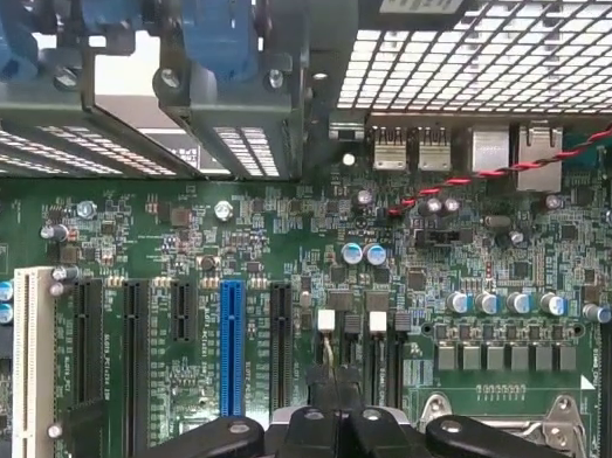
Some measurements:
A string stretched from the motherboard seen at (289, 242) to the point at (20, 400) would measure twelve centimetres.
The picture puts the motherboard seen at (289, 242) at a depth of twenty centimetres.
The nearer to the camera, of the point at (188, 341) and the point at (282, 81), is the point at (282, 81).
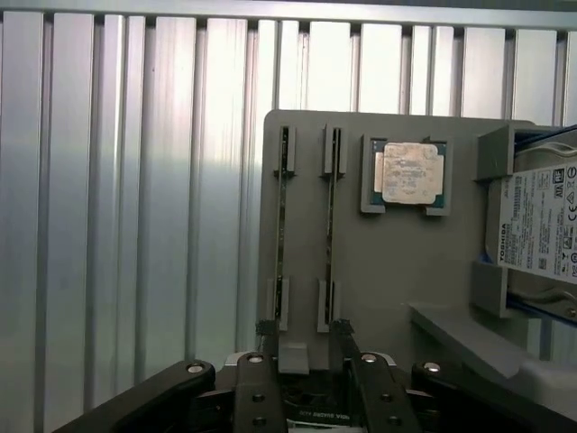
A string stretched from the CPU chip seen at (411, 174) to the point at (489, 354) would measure thirteen centimetres.
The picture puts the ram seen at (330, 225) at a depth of twenty-six centimetres.
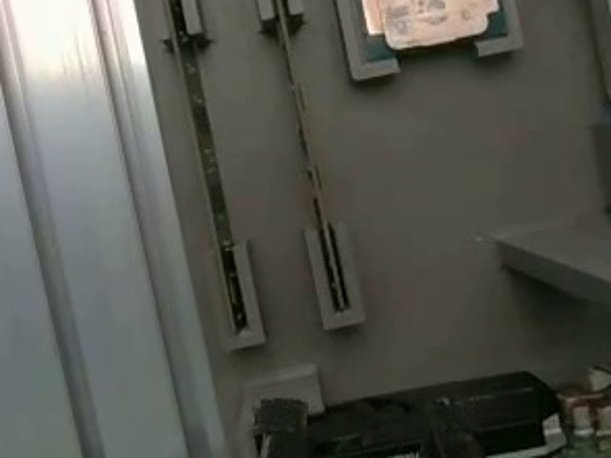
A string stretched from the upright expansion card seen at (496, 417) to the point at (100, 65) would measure nineteen centimetres.
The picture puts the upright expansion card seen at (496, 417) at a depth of twenty-five centimetres.
